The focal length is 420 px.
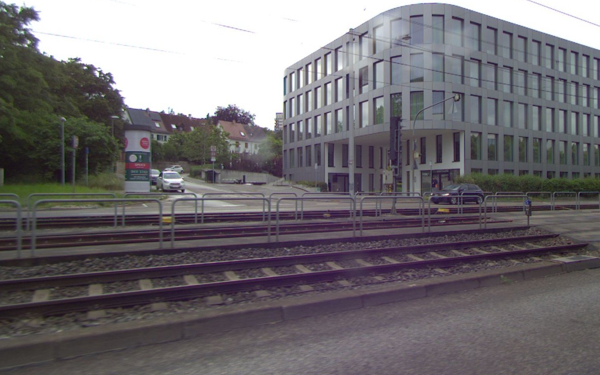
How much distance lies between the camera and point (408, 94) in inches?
1542

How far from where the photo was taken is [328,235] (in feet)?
30.6

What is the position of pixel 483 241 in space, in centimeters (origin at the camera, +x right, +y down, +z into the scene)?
(446, 126, 985)

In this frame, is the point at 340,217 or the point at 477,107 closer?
the point at 340,217

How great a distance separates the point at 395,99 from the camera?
40.1 metres

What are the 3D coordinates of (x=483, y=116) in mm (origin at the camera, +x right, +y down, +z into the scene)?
(18638, -6938, 40881)

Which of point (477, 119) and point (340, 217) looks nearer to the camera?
point (340, 217)

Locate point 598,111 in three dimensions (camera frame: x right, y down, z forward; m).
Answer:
(38.50, -9.34, 51.27)

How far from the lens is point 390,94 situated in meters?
40.4

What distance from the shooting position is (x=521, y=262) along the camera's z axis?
21.0ft

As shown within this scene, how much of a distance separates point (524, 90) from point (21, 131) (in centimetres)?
4632

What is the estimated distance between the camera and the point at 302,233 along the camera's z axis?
937cm

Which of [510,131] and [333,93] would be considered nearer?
[510,131]

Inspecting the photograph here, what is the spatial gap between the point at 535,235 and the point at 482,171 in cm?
2587

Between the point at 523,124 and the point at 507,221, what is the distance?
37366 millimetres

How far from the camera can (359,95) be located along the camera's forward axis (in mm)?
44668

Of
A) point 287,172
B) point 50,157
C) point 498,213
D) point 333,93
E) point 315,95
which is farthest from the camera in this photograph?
point 287,172

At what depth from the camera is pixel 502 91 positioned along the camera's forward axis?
4233 cm

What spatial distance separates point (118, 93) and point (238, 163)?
26.6 m

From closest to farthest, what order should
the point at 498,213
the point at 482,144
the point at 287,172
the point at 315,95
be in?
the point at 498,213 → the point at 482,144 → the point at 315,95 → the point at 287,172

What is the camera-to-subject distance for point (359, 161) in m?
54.0

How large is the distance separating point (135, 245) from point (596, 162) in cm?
5993

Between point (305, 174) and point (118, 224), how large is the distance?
44371 millimetres
